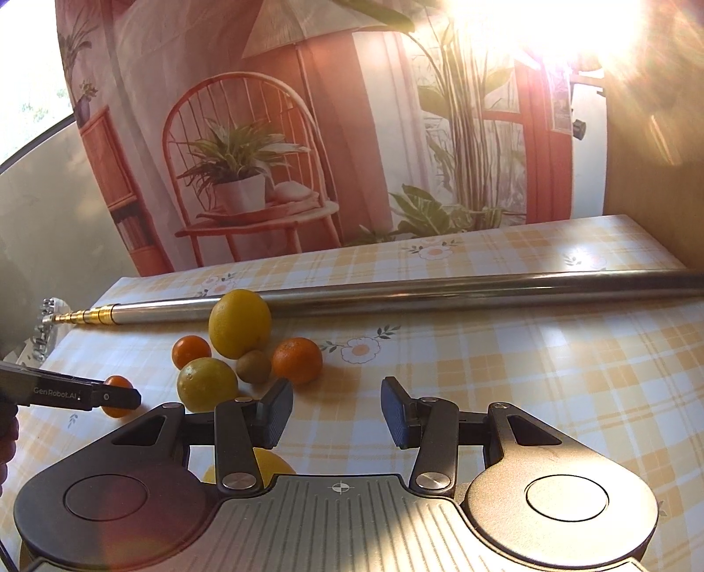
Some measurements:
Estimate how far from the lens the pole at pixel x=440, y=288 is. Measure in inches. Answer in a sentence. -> The pole at pixel x=440, y=288 sits about 10.2 inches away.
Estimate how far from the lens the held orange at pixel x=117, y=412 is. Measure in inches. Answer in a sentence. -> The held orange at pixel x=117, y=412 sits about 9.3 inches away.
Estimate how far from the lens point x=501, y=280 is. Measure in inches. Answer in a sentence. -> Point x=501, y=280 sits about 9.7 inches away.
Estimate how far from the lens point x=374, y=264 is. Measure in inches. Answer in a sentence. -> Point x=374, y=264 sits about 14.5 inches away.
